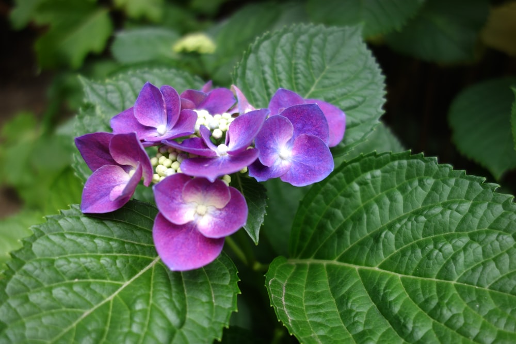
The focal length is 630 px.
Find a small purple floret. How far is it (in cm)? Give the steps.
Location: (194, 219)
Opposite edges: (163, 262), (223, 182)
Span in pixels = sqrt((223 - 163)**2 + (262 - 182)**2) = 100 px
Real span ~ 4.0 cm
Distance = focal length * real span / span in pixels = 630 * 4.0 / 100 = 25.2 cm
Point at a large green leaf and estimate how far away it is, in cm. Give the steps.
Location: (317, 73)
Opposite edges: (248, 50), (383, 95)
Span in pixels = sqrt((383 - 248)**2 + (95 - 50)**2) = 142 px
Real span ~ 7.5 cm
Distance = focal length * real span / span in pixels = 630 * 7.5 / 142 = 33.3 cm
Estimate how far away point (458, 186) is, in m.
0.27
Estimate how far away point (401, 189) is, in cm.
28.6
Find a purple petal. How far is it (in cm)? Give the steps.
Location: (218, 164)
Opposite edges: (182, 170), (257, 156)
Span in pixels = sqrt((257 - 182)**2 + (170 - 156)**2) = 76 px
Real span ~ 3.0 cm
Distance = focal length * real span / span in pixels = 630 * 3.0 / 76 = 24.9 cm
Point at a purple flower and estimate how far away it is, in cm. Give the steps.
Location: (224, 151)
Opposite edges: (181, 169), (268, 112)
Span in pixels = sqrt((268 - 181)**2 + (169 - 112)**2) = 104 px
Real span ~ 4.2 cm
Distance = focal length * real span / span in pixels = 630 * 4.2 / 104 = 25.4 cm
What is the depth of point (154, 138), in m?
0.27
